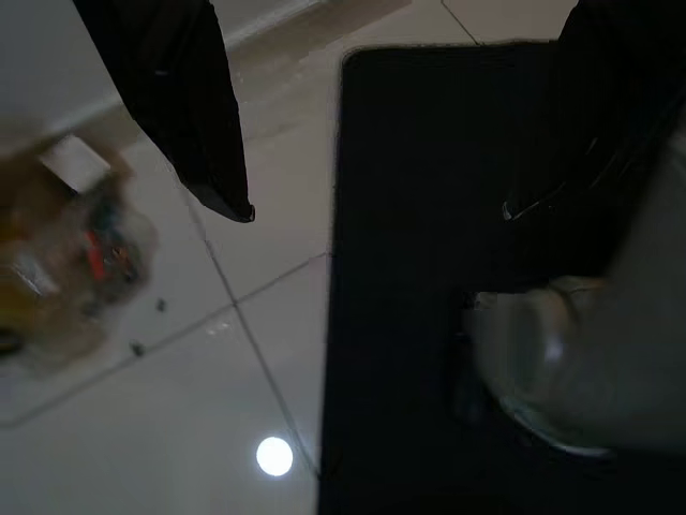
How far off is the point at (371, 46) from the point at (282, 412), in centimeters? ~66.6 centimeters
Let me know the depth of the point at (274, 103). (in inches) ~30.2 inches
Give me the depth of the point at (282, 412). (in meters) ~0.613 meters
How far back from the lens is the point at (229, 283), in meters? ~0.679 meters
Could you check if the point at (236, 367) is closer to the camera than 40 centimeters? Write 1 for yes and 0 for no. 0
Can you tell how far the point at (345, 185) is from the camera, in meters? ~0.711 meters
